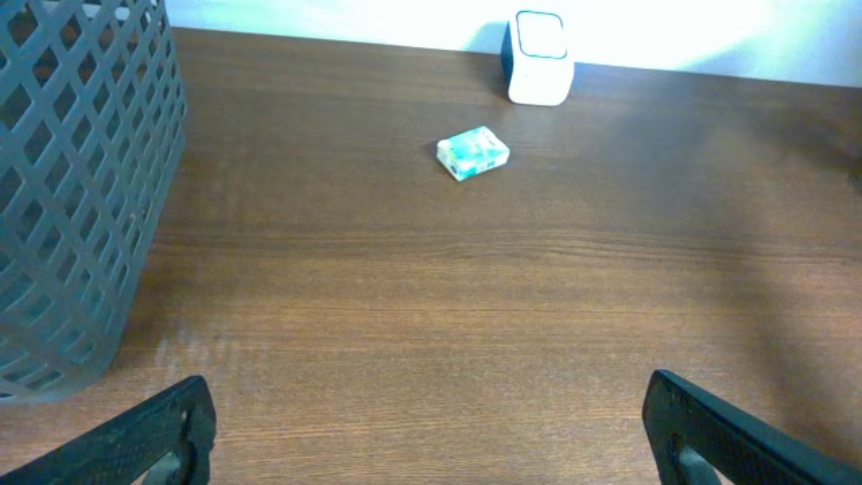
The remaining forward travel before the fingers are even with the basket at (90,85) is 22.2 cm.
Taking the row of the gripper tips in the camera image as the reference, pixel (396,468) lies below it.
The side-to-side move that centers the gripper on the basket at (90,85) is 21.8 cm to the left.
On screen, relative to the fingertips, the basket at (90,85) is higher.
